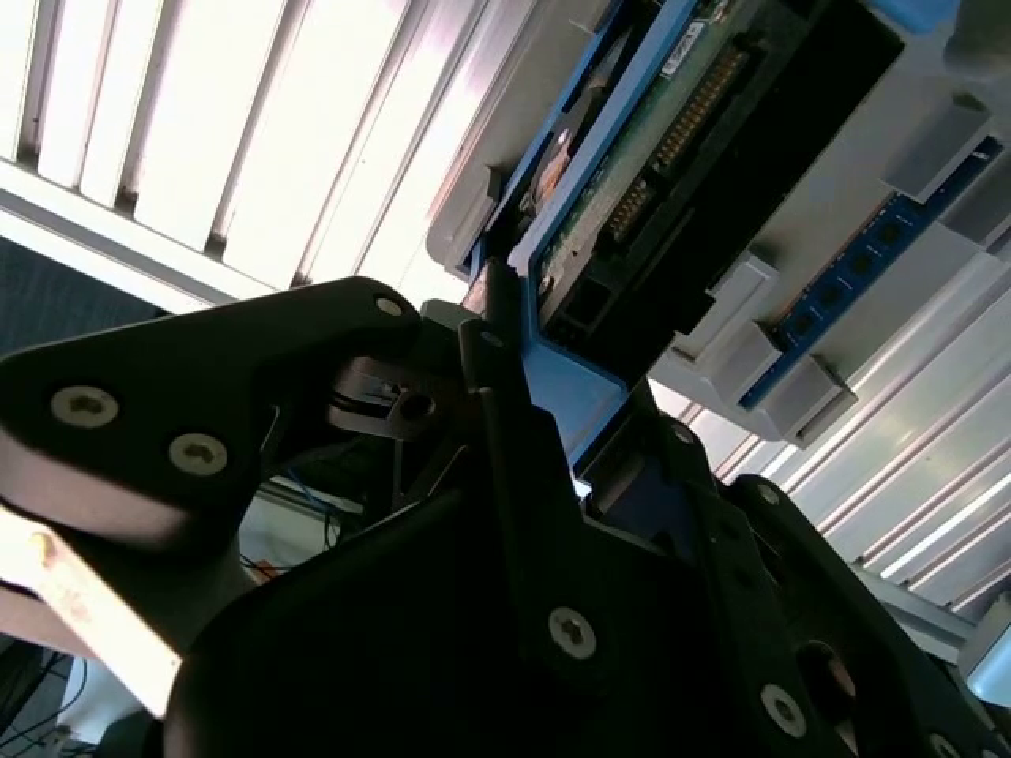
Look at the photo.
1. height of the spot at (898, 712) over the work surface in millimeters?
216 mm
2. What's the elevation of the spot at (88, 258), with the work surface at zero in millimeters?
0 mm
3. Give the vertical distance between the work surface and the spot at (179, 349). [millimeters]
195 mm
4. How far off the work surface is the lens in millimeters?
263 mm
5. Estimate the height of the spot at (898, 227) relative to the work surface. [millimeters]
24 mm
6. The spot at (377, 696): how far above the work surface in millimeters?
230 mm
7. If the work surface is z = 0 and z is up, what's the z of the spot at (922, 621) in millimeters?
0 mm
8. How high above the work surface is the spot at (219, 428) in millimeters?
206 mm
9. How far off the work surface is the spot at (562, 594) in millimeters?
218 mm
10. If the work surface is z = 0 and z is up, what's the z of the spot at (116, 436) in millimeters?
212 mm
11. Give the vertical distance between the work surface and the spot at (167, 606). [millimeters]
223 mm
